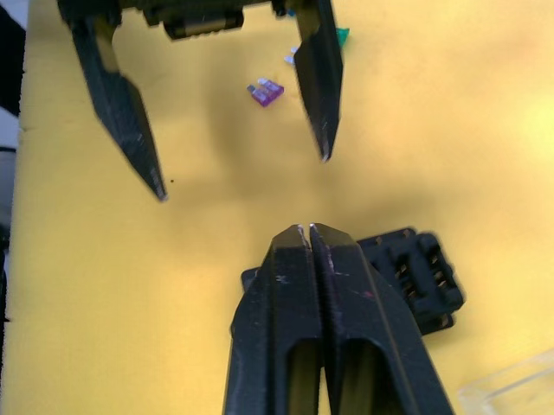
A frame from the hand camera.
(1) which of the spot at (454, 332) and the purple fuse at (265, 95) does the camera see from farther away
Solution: The purple fuse at (265, 95), I'd say.
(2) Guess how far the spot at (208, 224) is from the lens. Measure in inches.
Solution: Maybe 7.2 inches.
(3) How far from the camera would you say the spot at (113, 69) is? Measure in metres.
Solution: I'd say 0.128 metres.
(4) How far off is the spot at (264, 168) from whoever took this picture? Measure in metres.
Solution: Estimated at 0.198 metres.
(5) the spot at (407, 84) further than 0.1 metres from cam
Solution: Yes.
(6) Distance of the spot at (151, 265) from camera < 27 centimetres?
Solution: Yes.
